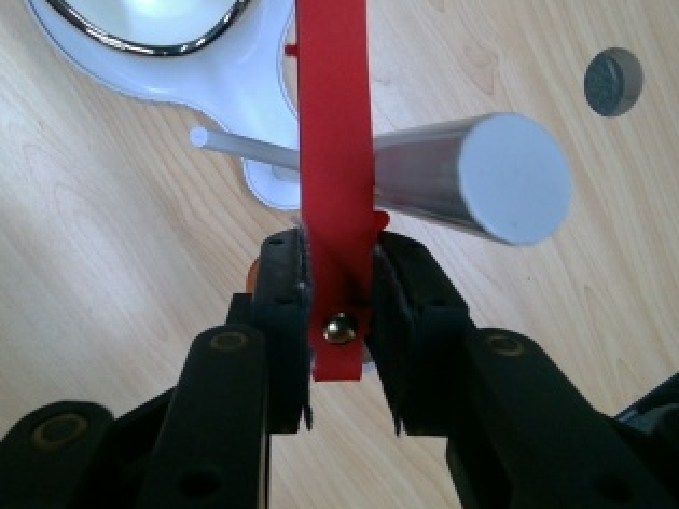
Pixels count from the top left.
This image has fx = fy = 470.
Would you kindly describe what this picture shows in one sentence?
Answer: A black gripper holds a red strip with a shiny metal stud above a light wooden surface, with a white object and a grey cylinder-like piece nearby.
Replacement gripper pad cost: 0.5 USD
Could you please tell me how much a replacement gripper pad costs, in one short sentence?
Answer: A replacement gripper pad costs 0.5 USD.
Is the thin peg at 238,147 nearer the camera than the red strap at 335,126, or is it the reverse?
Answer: red strap
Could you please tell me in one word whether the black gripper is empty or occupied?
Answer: Occupied
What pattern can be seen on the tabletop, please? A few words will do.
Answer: Light wood grain
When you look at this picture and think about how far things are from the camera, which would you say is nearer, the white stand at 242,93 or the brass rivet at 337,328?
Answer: brass rivet
